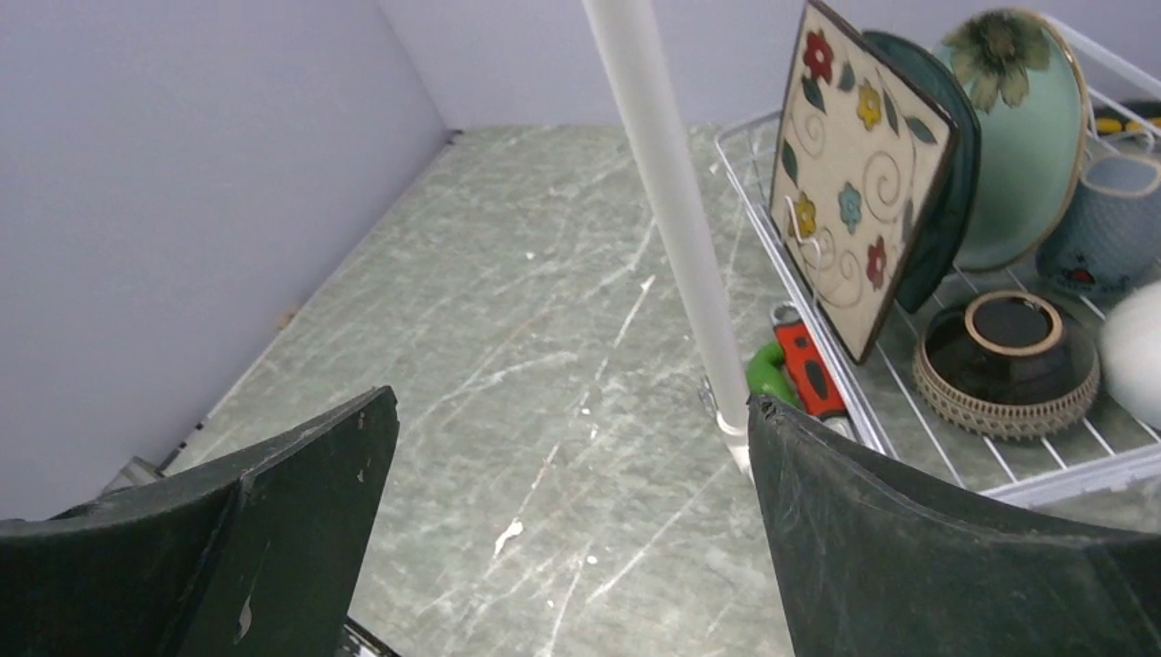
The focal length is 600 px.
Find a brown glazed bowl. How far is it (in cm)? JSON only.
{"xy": [1006, 363], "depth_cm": 37.6}
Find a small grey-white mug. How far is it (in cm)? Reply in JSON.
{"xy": [1102, 226], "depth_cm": 40.1}
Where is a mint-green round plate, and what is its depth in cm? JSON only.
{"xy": [1020, 130], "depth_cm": 43.6}
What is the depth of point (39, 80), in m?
0.635
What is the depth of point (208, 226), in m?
0.796
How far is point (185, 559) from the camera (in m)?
0.074
